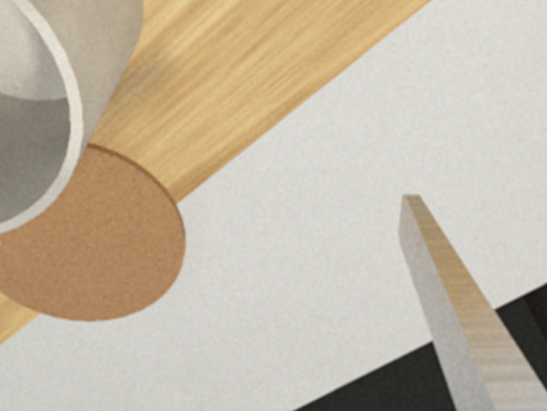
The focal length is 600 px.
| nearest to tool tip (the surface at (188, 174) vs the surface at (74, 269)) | surface at (188, 174) |
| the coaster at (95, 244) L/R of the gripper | left |
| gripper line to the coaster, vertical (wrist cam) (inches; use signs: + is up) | -5 |
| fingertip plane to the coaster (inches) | 5 |
